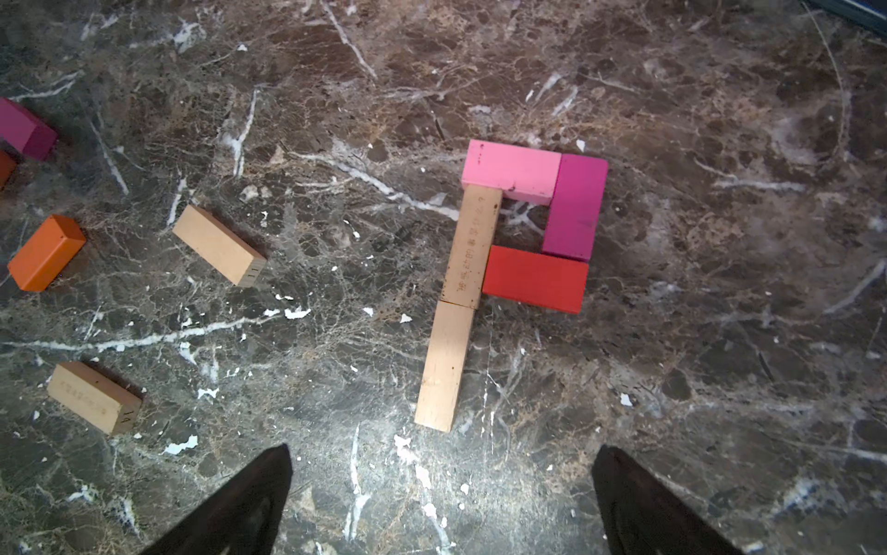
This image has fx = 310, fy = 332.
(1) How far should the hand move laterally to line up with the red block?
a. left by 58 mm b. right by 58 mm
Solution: b
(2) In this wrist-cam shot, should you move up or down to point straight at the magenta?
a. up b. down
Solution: a
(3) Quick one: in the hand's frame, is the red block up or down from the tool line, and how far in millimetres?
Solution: Up by 5 mm.
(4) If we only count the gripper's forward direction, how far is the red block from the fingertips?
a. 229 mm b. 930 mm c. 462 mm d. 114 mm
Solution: d
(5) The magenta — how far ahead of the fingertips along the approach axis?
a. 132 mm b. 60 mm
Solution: a
